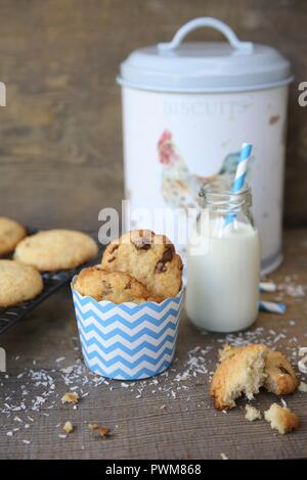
the blue chevron paper cup breadth (cm): 7
the biscuit tin physical width (cm): 14
length estimate for the metal tin lid (cm): 14
the glass milk bottle breadth (cm): 6
